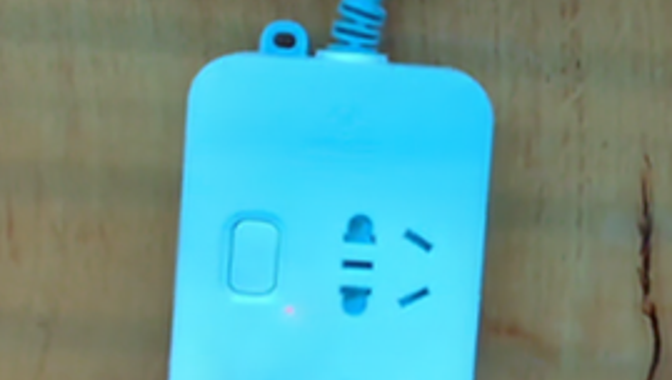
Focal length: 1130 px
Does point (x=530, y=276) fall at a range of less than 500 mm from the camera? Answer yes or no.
yes

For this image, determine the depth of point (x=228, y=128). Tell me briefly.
Around 270 mm.

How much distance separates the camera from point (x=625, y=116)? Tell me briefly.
I'd say 295 mm.

